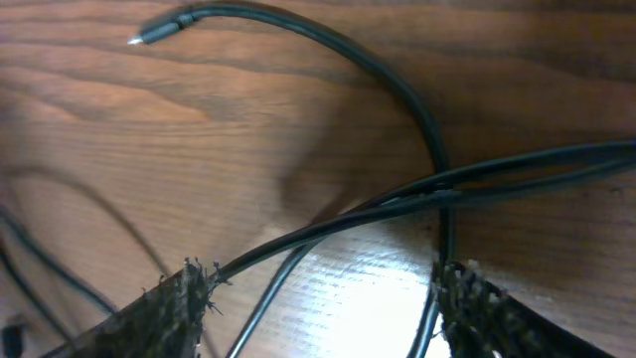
**Question:** How far is the spot at [550, 188] from me, looking through this camera?
**Answer:** 94 mm

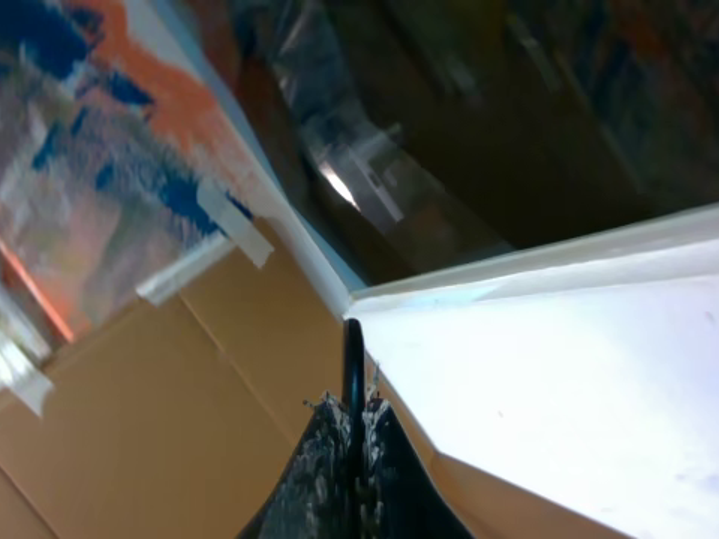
**Question:** How far is the spot at [685, 157] from me, looking through this camera?
**Answer:** 1410 mm

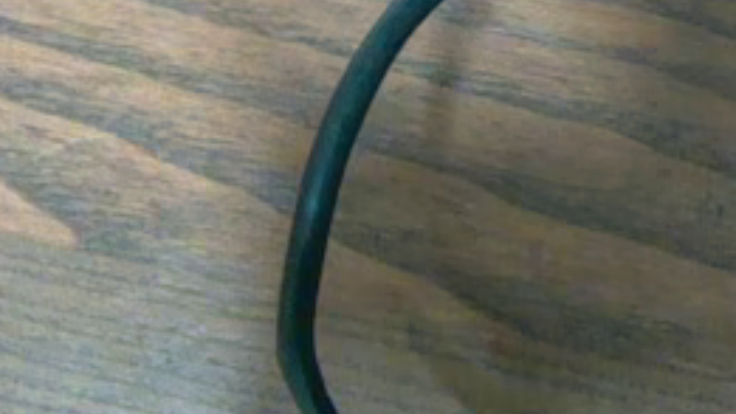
**Question:** How far is the spot at [376, 187] from me, looking through this camera?
**Answer:** 157 mm

